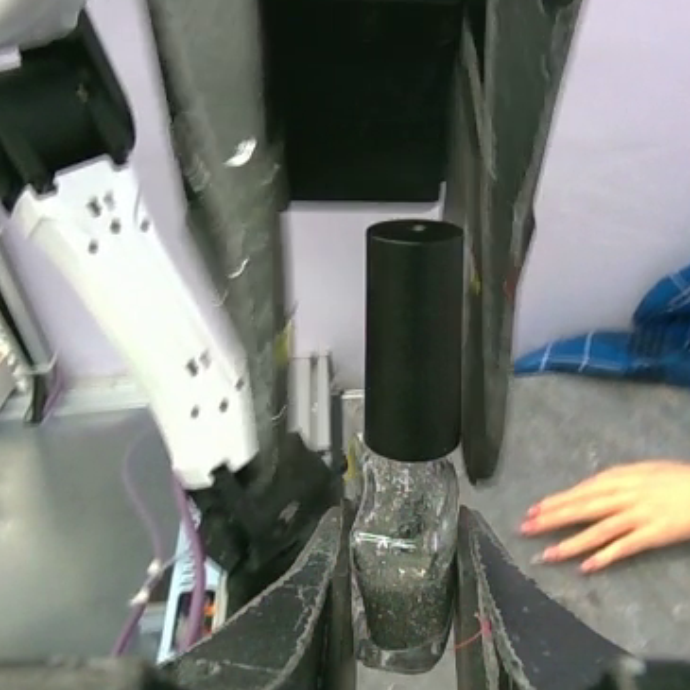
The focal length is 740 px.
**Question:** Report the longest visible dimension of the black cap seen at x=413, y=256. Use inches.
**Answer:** 1.4

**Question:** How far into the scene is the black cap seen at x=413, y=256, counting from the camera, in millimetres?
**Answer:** 103

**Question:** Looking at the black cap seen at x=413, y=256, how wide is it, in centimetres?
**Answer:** 1.4

